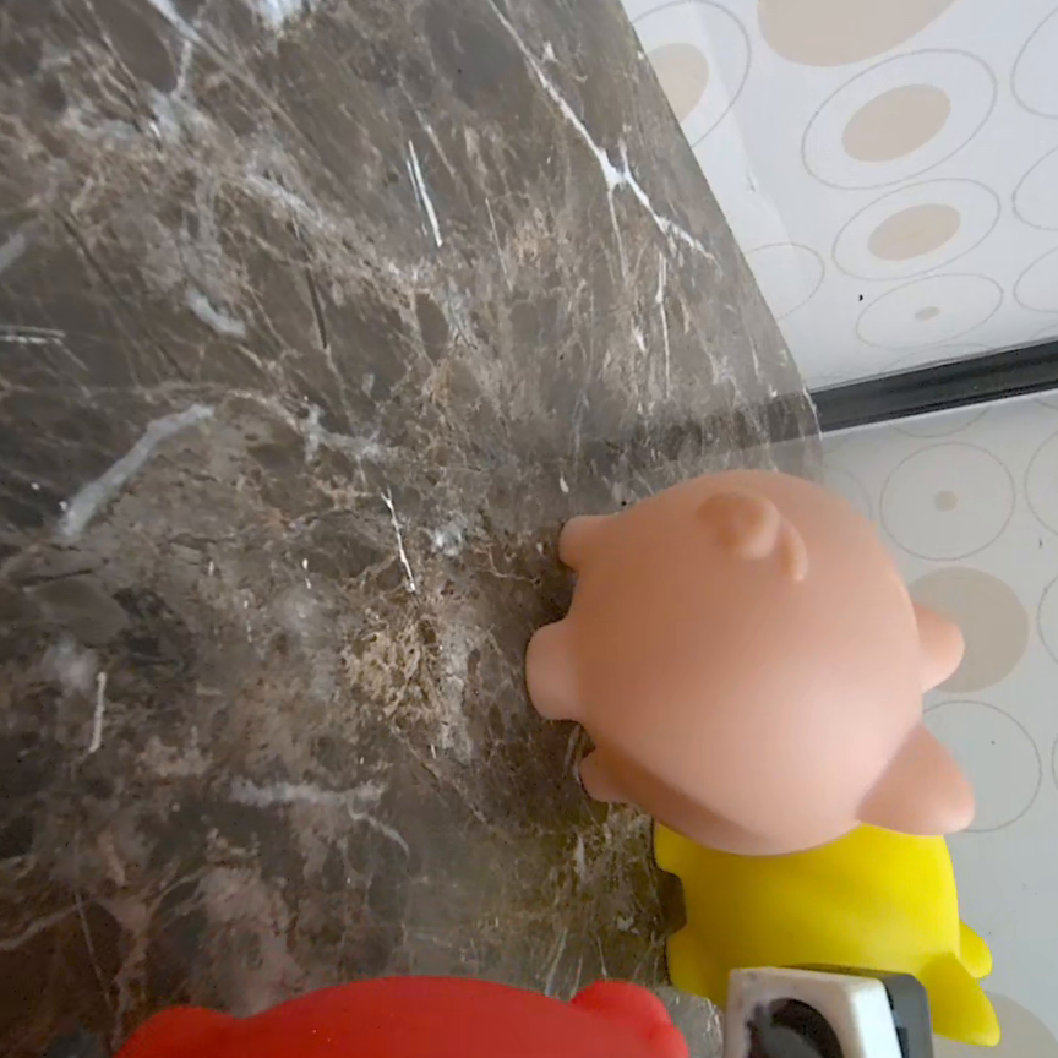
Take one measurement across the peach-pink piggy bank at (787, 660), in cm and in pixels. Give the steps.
Physical size ≈ 13.9 cm
Edge pixels: (527, 677), (962, 649)
Size in the image = √((962 - 527)² + (677 - 649)²) = 436 px
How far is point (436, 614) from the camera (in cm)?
22.1
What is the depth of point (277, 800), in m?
0.169
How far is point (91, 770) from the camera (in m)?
0.135
